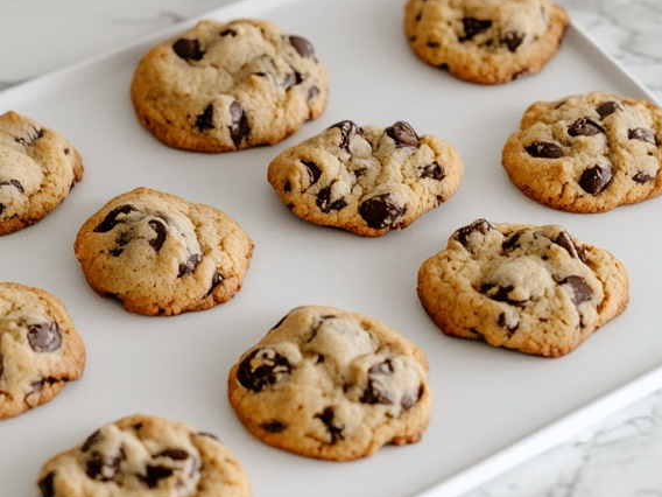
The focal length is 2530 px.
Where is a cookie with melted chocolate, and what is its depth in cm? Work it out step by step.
Location: (332, 385)
Opposite edges: (229, 379), (429, 391)
Apparent span = sqrt((429 - 229)^2 + (391 - 379)^2) = 200 px
Physical span: about 7.8 cm
Distance from the camera = focal length * physical span / apparent span = 2530 * 7.8 / 200 = 98.7 cm
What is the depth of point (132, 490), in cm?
94.4
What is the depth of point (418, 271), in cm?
104.1
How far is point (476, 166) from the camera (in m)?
1.09
